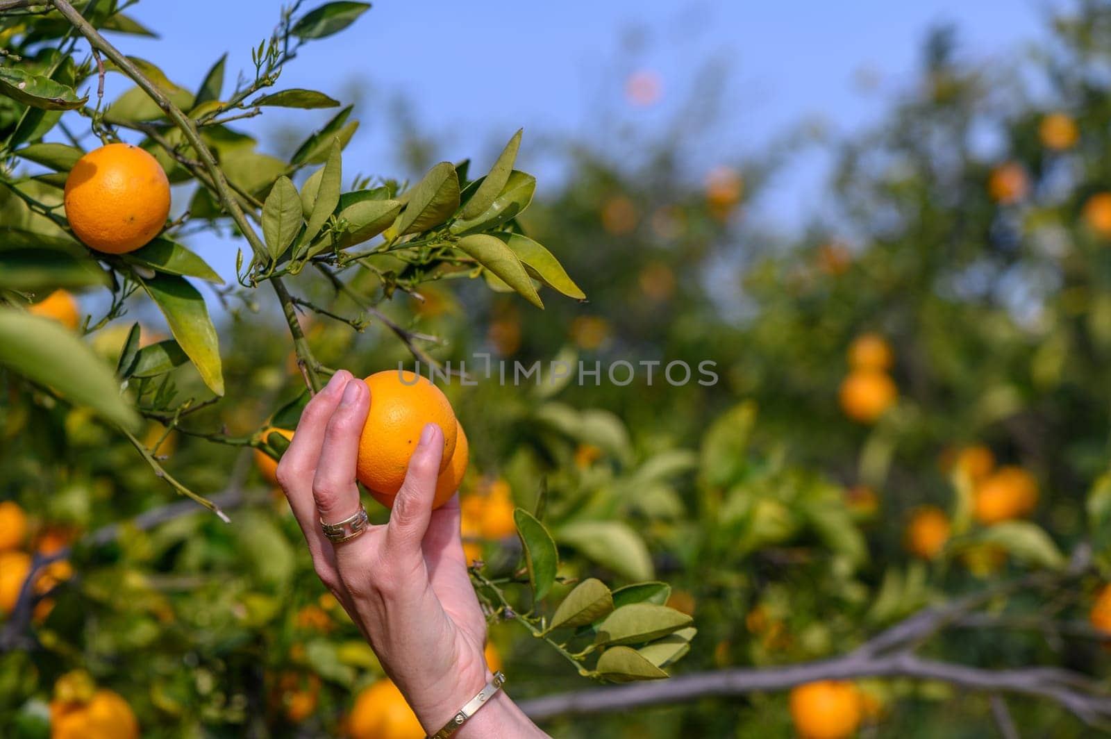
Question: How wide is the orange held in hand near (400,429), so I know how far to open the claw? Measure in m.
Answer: ~0.067 meters

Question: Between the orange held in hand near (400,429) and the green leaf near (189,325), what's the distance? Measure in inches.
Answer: ~5.1 inches

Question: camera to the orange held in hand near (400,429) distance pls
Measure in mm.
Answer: ~636 millimeters

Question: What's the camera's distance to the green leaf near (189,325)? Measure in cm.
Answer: ~66.0 centimeters

